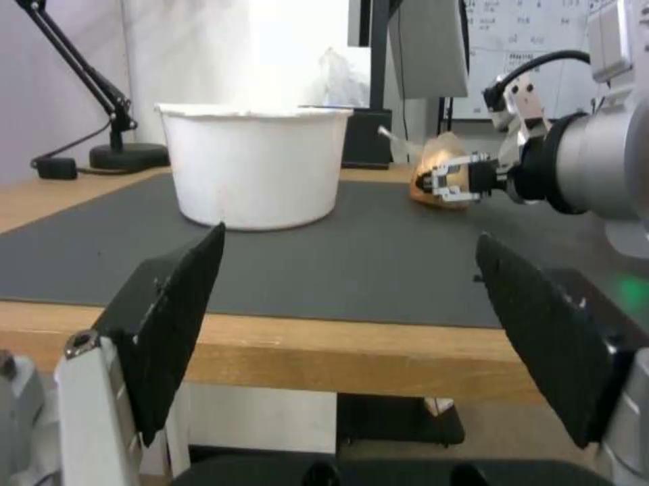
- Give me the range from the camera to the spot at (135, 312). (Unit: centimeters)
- It's roughly 8.0 cm from the lens.
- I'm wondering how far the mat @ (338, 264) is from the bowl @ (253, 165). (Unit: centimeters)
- That's roughly 10.9 cm.
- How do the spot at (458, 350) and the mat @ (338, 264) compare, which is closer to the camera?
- Should be the spot at (458, 350).
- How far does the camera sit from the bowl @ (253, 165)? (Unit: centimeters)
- About 31.1 cm from the camera.
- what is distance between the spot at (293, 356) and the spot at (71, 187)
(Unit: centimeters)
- That's roughly 46.8 cm.
